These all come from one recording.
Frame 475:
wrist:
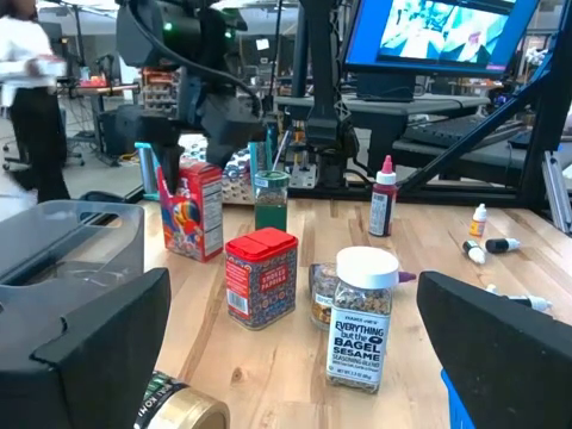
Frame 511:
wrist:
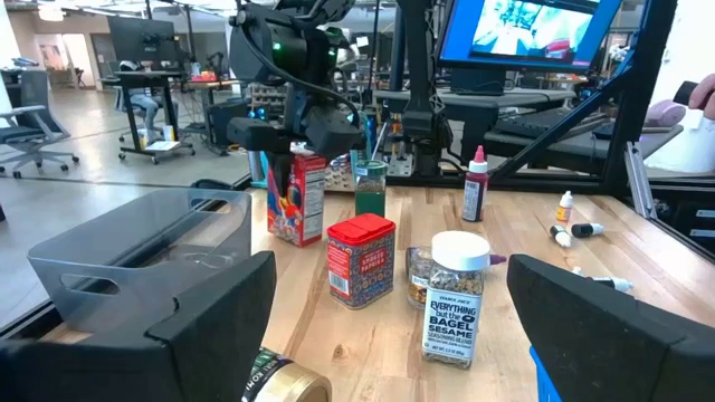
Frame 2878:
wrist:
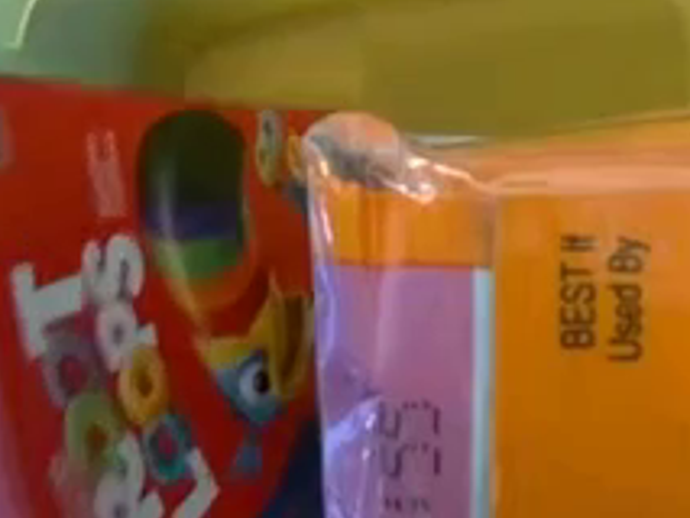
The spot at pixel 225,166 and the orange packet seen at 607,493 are 10.9 centimeters apart.
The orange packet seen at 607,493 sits 5.9 centimeters from the camera.
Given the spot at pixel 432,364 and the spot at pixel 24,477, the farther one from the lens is the spot at pixel 24,477.
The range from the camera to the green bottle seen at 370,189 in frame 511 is 53.0 centimeters.
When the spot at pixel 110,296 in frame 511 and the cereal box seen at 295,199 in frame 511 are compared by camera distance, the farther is the cereal box seen at 295,199 in frame 511.
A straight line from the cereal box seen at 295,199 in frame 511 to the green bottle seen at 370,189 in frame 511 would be 10.9 centimeters long.
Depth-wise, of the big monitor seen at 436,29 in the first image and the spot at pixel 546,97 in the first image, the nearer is the spot at pixel 546,97 in the first image.
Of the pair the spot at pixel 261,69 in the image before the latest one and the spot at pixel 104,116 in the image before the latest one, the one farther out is the spot at pixel 104,116 in the image before the latest one.
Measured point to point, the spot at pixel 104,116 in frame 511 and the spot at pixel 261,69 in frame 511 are 455.7 centimeters apart.
